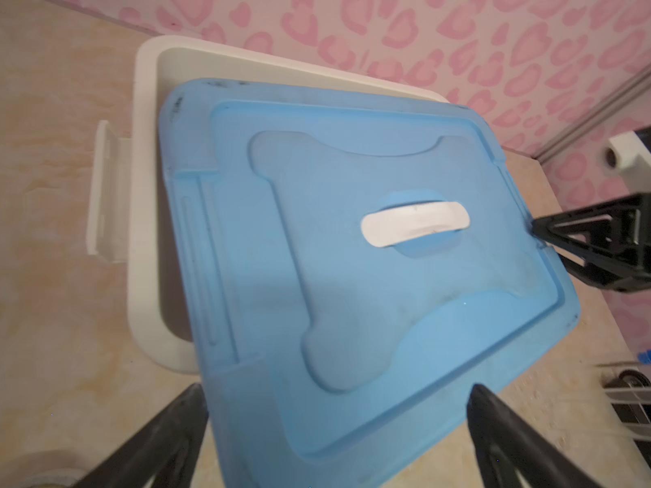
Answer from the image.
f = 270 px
**Would the white tub at pixel (143, 210) be more than 7 centimeters from the camera in this shot?**
yes

**Please determine whether the surface at (141, 127) is closer to the camera than the surface at (213, 449).**
yes

**Compute the depth of the surface at (645, 336) in camera coordinates. Roughly is fine.**
56 centimeters

**Nearer to camera: the surface at (260, 380), or the surface at (76, 89)?**
the surface at (260, 380)

**What is the Euclidean distance between the surface at (160, 362) and the surface at (410, 127)? Roughly is fine.**
25 centimeters

**In terms of depth, which comes first from the camera: the surface at (410, 127) or the surface at (160, 362)?**
the surface at (160, 362)

**Measure how far the white tub at pixel (143, 210) and the surface at (260, 380) are from each other. Roughly is fine.**
11 centimeters

